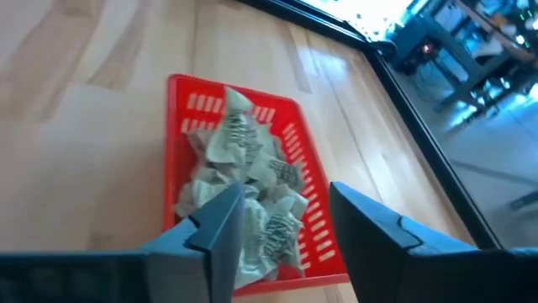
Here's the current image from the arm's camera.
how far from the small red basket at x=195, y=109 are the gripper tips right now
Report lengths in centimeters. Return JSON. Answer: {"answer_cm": 14.0}
